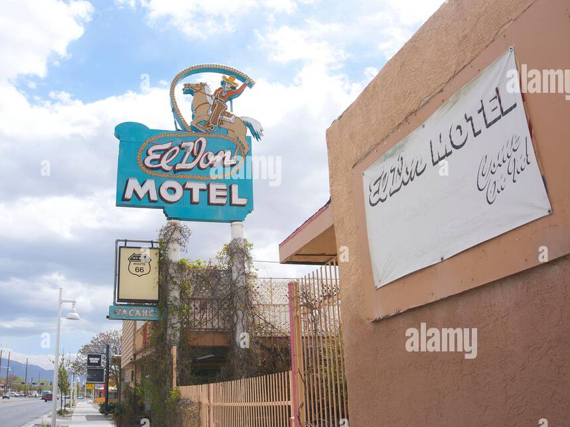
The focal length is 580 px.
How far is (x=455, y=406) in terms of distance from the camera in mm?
4659

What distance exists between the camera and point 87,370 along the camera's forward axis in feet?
95.6

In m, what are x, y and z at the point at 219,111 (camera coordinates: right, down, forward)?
(-2.14, -3.32, 18.60)

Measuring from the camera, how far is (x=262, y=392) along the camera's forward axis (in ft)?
28.8

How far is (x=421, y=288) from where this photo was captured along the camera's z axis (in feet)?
17.1

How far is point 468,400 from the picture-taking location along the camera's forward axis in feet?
14.8

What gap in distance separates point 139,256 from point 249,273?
341 cm

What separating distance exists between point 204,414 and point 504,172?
8.47 m

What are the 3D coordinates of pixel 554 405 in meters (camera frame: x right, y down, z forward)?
(1.67, 1.19, 3.76)

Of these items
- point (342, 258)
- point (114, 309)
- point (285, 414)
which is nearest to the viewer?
point (342, 258)

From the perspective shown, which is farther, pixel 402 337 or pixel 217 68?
pixel 217 68

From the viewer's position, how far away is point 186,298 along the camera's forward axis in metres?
16.8

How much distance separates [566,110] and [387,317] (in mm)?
2699

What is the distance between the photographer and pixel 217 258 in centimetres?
1738

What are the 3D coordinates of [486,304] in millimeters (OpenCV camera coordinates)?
(1480, 671, 4411)

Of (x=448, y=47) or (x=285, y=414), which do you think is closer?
(x=448, y=47)

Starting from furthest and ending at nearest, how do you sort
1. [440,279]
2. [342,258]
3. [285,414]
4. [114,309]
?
[114,309] > [285,414] > [342,258] > [440,279]

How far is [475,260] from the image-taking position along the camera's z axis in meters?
4.52

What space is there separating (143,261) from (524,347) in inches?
572

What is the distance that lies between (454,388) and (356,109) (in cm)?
340

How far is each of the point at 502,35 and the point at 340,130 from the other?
2.99 m

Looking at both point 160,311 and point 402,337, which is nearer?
point 402,337

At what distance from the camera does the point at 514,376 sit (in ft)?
13.4
